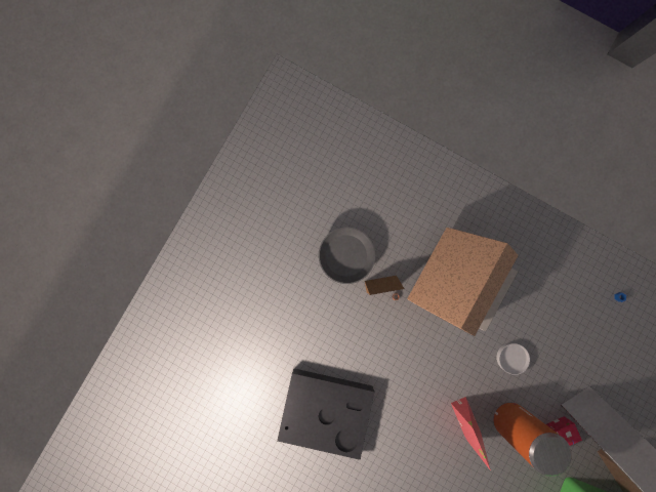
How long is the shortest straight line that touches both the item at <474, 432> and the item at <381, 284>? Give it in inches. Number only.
9.5

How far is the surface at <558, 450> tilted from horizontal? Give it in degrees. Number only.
0

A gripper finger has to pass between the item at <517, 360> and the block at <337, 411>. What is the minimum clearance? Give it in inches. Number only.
9.6

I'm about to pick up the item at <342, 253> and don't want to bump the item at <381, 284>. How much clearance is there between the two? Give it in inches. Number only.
0.6

